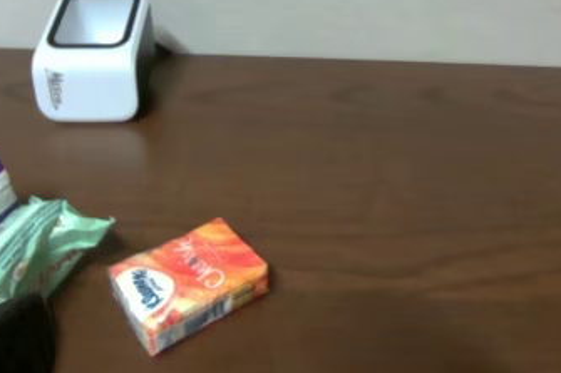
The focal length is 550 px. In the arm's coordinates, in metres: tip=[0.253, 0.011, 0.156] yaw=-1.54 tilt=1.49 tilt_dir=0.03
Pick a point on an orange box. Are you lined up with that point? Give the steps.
Orange box: pixel (183, 283)
Where the gripper would land if lowered straight down: below the picture
Error right in the picture ~ -0.072 m
Error up in the picture ~ 0.146 m
Picture right, in the arm's axes = (cos(yaw), sin(yaw)) = (cos(-1.54), sin(-1.54)) = (0.031, -1.000)
Picture up, in the arm's axes = (-sin(yaw), cos(yaw)) = (1.000, 0.031)
Move = error right * picture right + error up * picture up = -0.072 * (0.031, -1.000) + 0.146 * (1.000, 0.031) = (0.144, 0.077) m
Target = tip + move = (0.253, 0.011) + (0.144, 0.077) = (0.397, 0.088) m
Length of the move = sqrt(0.144**2 + 0.077**2) = 0.163 m
Lined up (within 0.02 m)? 0.163 >= 0.02, so no
